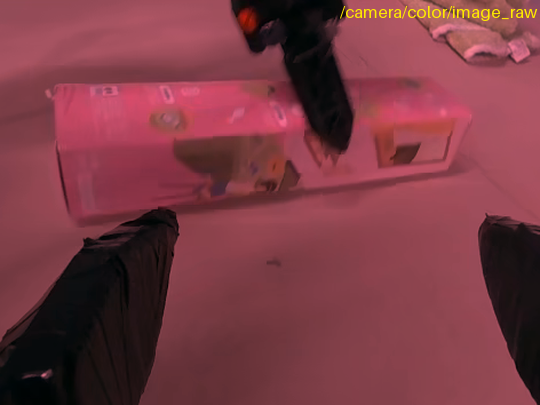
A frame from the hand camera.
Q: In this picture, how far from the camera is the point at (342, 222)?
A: 27.5 centimeters
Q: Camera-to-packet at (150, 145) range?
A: 22.8 centimeters
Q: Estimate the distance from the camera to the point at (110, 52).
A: 35.2 centimeters
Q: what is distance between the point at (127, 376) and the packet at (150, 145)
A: 17.0 centimeters
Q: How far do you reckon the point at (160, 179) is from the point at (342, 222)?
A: 11.1 centimeters
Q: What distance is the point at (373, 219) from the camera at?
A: 28.2 centimeters
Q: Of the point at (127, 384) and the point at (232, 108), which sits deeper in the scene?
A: The point at (232, 108)
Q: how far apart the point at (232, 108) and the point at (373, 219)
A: 11.1 centimeters
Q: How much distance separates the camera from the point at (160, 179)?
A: 24.5 centimeters
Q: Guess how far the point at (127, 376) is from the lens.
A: 7.2 centimeters
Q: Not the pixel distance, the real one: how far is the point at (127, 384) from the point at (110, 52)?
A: 33.2 centimeters
